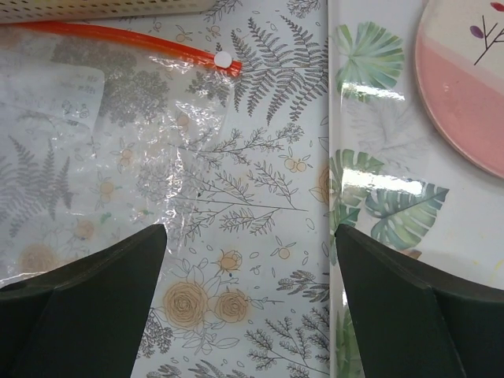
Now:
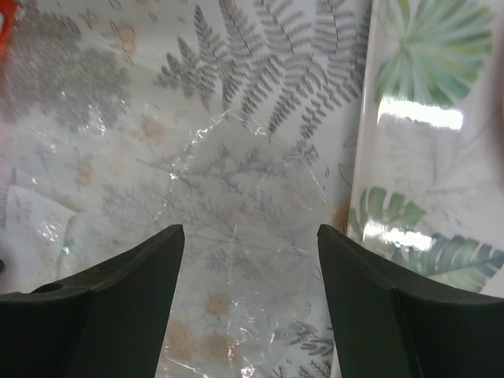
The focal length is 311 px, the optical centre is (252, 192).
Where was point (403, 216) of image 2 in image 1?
[368, 168]
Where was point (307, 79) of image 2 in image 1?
[292, 83]
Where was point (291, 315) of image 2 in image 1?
[292, 264]
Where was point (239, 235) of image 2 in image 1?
[247, 196]
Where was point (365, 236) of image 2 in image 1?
[343, 187]
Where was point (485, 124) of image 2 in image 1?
[410, 101]
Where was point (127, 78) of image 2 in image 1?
[166, 88]
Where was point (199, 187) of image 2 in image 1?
[216, 161]
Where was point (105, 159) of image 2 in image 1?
[144, 145]
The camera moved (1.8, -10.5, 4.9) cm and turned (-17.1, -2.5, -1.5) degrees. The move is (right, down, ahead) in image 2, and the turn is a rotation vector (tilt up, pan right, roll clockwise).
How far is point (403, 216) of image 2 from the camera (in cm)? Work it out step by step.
Match in image 1: (368, 168)
Lens distortion: small
Without the rotation = (368, 168) rotated by (17.1, 2.5, 1.5) degrees = (395, 72)
Disparity in y = 72 - 216 = -144 px
Pixels from centre = 72 - 192 = -120 px
Depth = (focal length * move down - pixels from centre * move ahead) / disparity = (311 * (-10.5) - (-120) * 4.9) / (-144) = (-3265.5 - (-588)) / (-144) = -2677.5 / (-144) = 18.6 cm
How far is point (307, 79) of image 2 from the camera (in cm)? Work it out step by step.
Match in image 1: (292, 83)
Lens distortion: small
Without the rotation = (292, 83) rotated by (17.1, 2.5, 1.5) degrees = (319, -37)
Disparity in y = -37 - 79 = -116 px
Pixels from centre = -37 - 192 = -229 px
Depth = (focal length * move down - pixels from centre * move ahead) / disparity = (311 * (-10.5) - (-229) * 4.9) / (-116) = (-3265.5 - (-1122.1)) / (-116) = -2143.4 / (-116) = 18.5 cm
